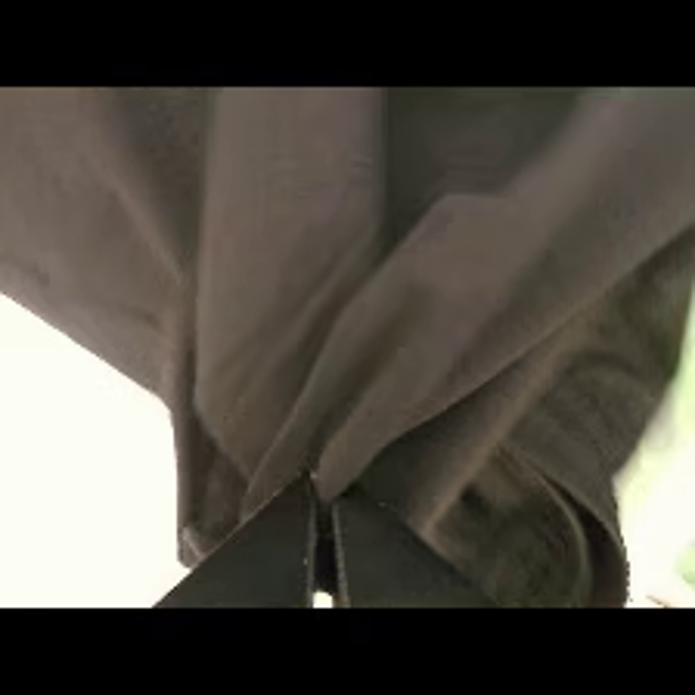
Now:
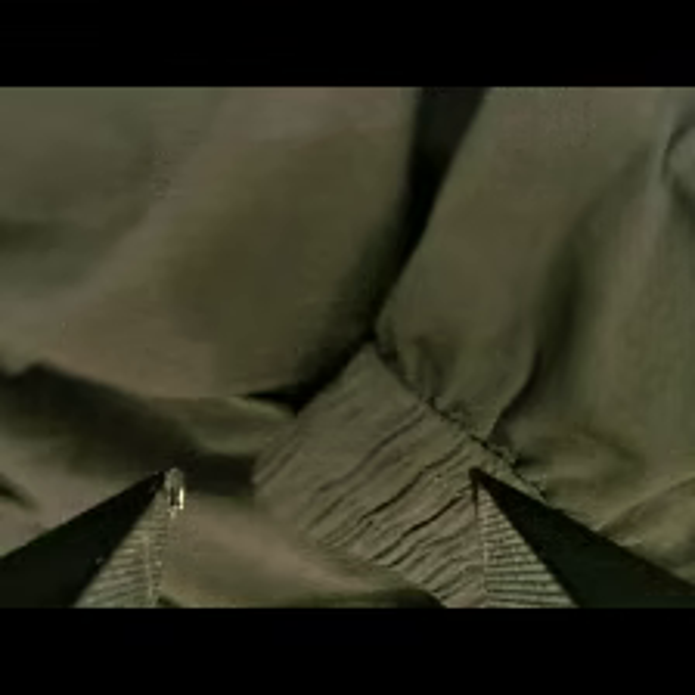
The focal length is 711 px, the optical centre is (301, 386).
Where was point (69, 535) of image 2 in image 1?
on the gripper
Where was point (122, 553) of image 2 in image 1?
on the gripper
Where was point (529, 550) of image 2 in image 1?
on the gripper
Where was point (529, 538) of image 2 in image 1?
on the gripper
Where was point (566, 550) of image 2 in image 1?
on the gripper
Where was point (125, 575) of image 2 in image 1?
on the gripper
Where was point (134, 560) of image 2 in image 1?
on the gripper
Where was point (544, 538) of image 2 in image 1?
on the gripper
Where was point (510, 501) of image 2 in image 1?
on the gripper
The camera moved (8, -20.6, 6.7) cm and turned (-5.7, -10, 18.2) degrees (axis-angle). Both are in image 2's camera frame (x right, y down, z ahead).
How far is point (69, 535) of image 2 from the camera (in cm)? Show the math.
Match in image 1: it moves with the camera, so can't triangulate
Depth: about 12.7 cm
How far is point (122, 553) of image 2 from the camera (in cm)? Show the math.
Match in image 1: it moves with the camera, so can't triangulate
Depth: about 13.3 cm
